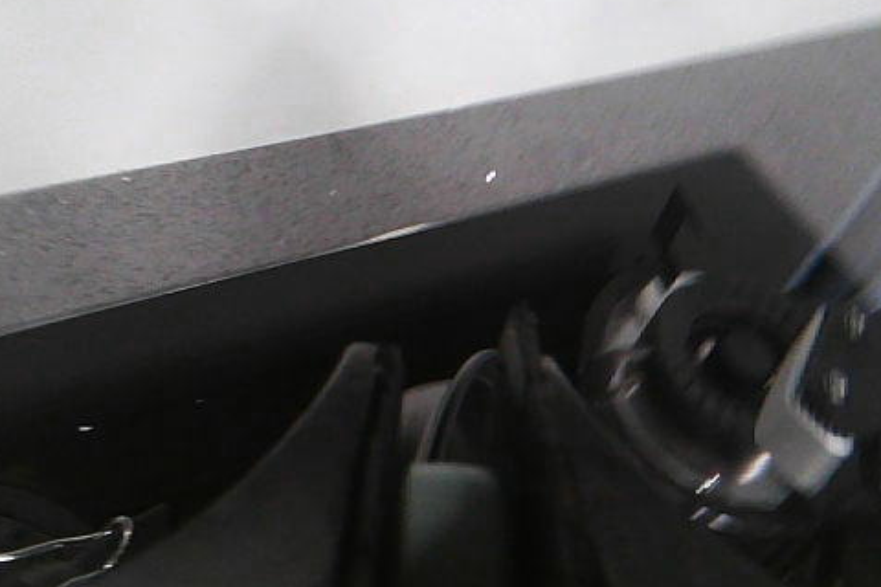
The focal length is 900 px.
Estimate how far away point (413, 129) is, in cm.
64.6
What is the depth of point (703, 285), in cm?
54.3
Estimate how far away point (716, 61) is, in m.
0.767
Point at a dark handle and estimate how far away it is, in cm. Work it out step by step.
Pixel: (457, 547)
Opposite edges: (399, 576), (509, 576)
Size in the image = 509 − 399 = 110 px
Actual size ≈ 1.1 cm
Distance from the camera = focal length × actual size / size in the image = 900 × 1.1 / 110 = 9.0 cm
